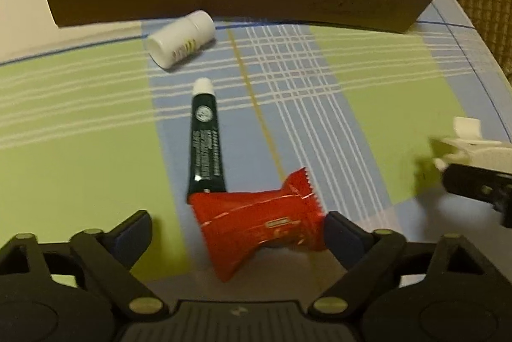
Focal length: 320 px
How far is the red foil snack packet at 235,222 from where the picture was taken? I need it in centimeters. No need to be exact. ~17 cm
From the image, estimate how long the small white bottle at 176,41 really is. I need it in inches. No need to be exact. ~2 in
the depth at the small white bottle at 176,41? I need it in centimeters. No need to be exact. ~21 cm
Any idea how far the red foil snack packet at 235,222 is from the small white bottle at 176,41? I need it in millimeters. ~126 mm
